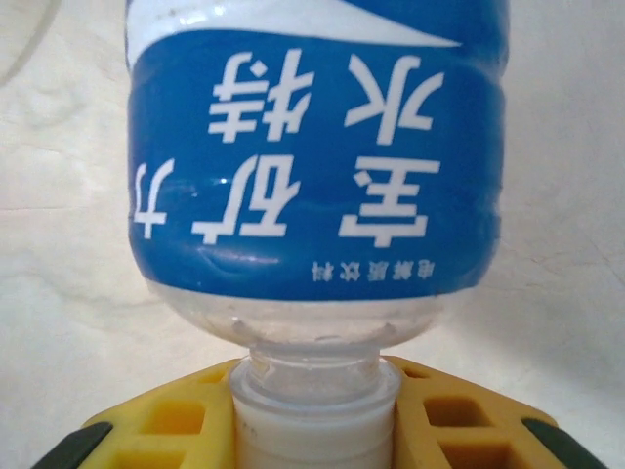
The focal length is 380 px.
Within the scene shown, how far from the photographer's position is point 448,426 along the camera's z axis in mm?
63

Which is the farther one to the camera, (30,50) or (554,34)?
(30,50)

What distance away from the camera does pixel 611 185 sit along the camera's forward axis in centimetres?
11.5

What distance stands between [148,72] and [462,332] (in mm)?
119

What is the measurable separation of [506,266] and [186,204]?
109 millimetres

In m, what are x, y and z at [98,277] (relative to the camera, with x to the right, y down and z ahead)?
(-0.121, 0.024, 0.220)

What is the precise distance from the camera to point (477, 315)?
5.02 inches

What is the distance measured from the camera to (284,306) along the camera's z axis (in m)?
0.055

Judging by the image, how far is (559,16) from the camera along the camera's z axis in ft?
0.421

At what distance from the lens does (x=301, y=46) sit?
0.170 ft

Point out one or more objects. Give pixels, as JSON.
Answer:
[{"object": "clear blue-labelled plastic bottle", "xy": [312, 166]}]

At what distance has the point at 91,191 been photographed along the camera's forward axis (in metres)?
0.234

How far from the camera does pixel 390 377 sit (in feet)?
0.241

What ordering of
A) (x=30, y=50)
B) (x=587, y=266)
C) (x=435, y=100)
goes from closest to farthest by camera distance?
(x=435, y=100) < (x=587, y=266) < (x=30, y=50)

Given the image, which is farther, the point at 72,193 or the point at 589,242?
the point at 72,193

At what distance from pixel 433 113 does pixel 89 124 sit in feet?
0.835

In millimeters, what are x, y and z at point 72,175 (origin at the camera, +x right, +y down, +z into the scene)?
(-152, -39, 246)

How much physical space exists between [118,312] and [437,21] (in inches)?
8.26
